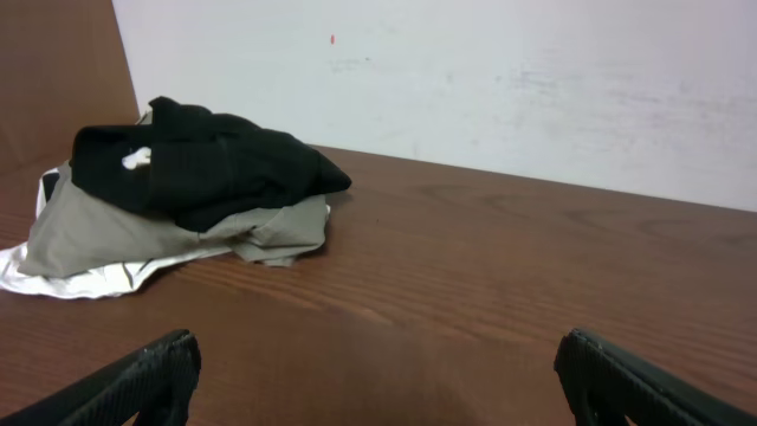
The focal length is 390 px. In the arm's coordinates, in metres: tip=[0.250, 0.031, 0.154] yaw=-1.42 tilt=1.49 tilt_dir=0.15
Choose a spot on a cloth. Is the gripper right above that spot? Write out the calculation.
Cloth: pixel (230, 167)
Going straight down, the gripper lands: below the image
Gap right in the image ≈ -0.128 m
Gap up in the image ≈ 0.247 m
Image right, in the arm's axes = (cos(yaw), sin(yaw)) = (cos(-1.42), sin(-1.42)) = (0.150, -0.989)
Image up, in the arm's axes = (-sin(yaw), cos(yaw)) = (0.989, 0.150)
Move = gap right × image right + gap up × image up = -0.128 × (0.150, -0.989) + 0.247 × (0.989, 0.150) = (0.225, 0.164) m
Target = tip + move = (0.250, 0.031) + (0.225, 0.164) = (0.475, 0.195) m
Distance to move = √(0.225² + 0.164²) = 0.278 m
Lined up (within 0.02 m)? 0.278 ≥ 0.02, so no
